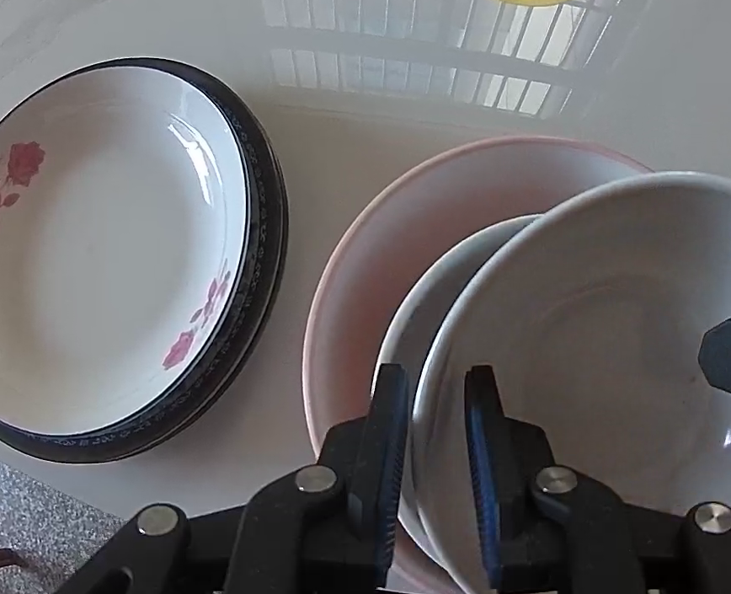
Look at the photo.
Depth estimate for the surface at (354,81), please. About 260 millimetres.
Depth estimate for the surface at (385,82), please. About 259 millimetres.
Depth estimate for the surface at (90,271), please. About 215 millimetres.
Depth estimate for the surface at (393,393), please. About 103 millimetres.
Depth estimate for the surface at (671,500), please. About 128 millimetres.
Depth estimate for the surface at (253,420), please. About 210 millimetres.
